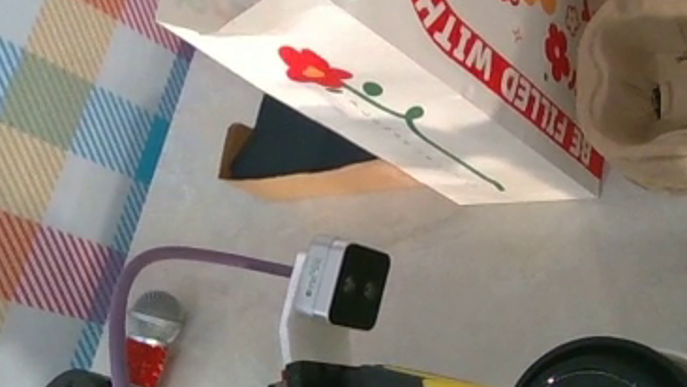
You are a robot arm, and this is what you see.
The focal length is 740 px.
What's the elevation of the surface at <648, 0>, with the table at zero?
It's 8.9 centimetres up.
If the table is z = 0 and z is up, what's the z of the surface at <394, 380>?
Its height is 15.8 centimetres.
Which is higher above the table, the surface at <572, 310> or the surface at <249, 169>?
The surface at <249, 169> is higher.
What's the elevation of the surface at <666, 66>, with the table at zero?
It's 5.6 centimetres up.
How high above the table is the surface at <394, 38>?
It's 20.9 centimetres up.
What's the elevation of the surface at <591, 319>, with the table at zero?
Its height is 0.0 centimetres.
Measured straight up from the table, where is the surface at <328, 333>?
It's 15.5 centimetres up.
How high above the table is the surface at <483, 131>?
Its height is 11.6 centimetres.
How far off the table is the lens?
It's 41.6 centimetres up.
